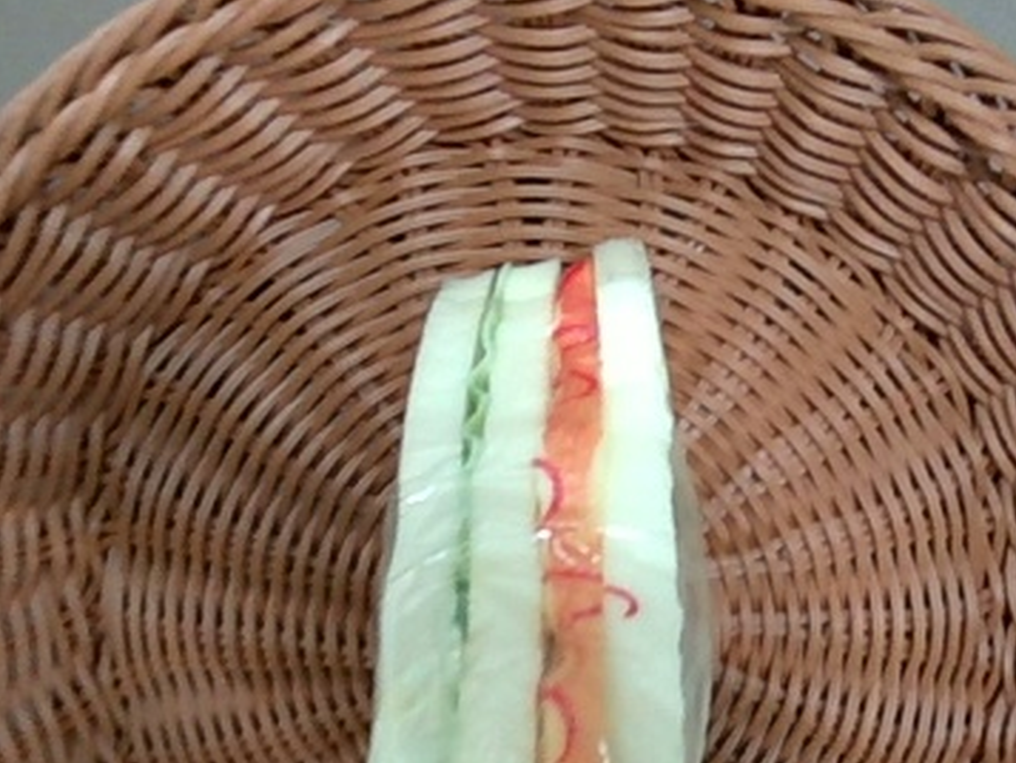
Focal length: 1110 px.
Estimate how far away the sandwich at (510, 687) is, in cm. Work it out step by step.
Actual span ~ 5.2 cm
Edge pixels: (377, 687), (707, 687)
Span in the image = 707 - 377 = 330 px
Depth = focal length * actual span / span in the image = 1110 * 5.2 / 330 = 17.5 cm
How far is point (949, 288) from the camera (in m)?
0.24
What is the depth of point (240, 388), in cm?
25.7
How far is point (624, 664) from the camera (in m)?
0.17
